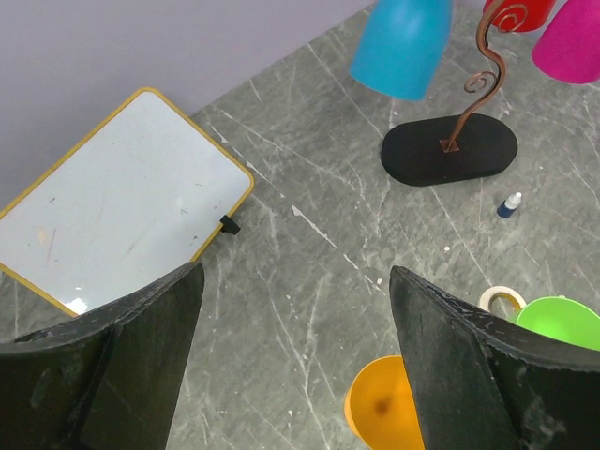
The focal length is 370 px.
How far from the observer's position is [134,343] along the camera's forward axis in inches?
3.61

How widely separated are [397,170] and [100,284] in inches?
17.81

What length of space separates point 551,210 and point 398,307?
0.54 m

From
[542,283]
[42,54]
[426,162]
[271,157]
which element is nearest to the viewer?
[42,54]

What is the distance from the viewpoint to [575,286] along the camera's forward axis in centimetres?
49.5

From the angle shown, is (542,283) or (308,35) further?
(308,35)

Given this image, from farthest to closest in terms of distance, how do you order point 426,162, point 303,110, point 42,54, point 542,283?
1. point 303,110
2. point 426,162
3. point 542,283
4. point 42,54

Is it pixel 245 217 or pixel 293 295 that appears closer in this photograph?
pixel 293 295

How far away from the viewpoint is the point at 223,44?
2.033 ft

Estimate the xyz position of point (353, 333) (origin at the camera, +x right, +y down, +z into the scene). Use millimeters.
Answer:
(72, 139, 482)

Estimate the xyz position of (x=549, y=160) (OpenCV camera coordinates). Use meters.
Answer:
(0.408, -0.108, 0.590)

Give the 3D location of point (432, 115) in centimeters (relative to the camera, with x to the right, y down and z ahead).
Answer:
(23.6, -19.7, 64.5)

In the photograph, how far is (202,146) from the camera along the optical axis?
0.54m

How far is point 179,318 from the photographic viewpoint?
0.407ft

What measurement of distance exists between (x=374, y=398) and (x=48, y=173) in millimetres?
467

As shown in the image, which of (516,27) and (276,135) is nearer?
(516,27)

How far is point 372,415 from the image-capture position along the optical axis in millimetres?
373

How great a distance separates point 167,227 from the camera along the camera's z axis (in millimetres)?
504

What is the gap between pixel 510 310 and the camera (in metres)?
0.48

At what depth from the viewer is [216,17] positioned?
576 mm

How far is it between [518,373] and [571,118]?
29.17 inches

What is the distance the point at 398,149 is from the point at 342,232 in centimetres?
17.1

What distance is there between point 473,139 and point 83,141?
57.9cm
